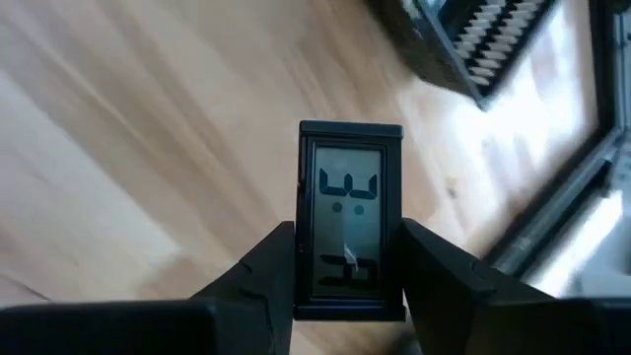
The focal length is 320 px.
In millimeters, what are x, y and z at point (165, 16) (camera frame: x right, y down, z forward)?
(-74, -76, 148)

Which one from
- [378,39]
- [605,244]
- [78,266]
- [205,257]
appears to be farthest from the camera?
[605,244]

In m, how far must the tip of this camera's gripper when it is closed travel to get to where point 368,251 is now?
0.020

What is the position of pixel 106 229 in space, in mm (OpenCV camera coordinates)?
(-105, 25, 154)

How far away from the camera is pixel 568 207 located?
1.122ft

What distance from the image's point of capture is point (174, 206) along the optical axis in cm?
16.8

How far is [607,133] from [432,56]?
12.33 inches

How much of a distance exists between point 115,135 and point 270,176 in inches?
3.17

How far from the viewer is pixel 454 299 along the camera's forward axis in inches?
2.59

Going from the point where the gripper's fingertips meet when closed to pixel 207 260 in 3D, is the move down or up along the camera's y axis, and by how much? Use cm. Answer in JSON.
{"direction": "down", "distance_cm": 2.9}

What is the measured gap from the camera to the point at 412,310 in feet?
0.285

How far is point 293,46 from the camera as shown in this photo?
181 millimetres

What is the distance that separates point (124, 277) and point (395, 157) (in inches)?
5.96

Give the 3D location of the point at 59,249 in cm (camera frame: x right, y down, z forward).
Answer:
(-12.2, 3.4, 14.6)

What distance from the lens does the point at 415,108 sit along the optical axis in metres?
0.236

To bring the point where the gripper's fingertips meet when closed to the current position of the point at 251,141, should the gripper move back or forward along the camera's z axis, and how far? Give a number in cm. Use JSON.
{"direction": "forward", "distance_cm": 7.2}

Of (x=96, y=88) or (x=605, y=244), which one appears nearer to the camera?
(x=96, y=88)

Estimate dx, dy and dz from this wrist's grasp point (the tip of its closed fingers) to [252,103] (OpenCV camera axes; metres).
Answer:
(-0.049, -0.060, 0.068)

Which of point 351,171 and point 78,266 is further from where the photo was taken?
point 78,266

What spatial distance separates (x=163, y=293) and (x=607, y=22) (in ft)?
1.444

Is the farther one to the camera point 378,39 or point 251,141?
point 378,39

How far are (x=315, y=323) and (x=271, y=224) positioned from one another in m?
0.088

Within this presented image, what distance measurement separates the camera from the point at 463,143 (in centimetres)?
26.9

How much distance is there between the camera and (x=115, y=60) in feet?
0.468

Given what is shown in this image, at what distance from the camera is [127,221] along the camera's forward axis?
15.8 cm

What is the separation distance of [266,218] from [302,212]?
109 mm

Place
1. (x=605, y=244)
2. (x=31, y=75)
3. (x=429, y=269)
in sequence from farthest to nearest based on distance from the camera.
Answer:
(x=605, y=244) > (x=31, y=75) > (x=429, y=269)
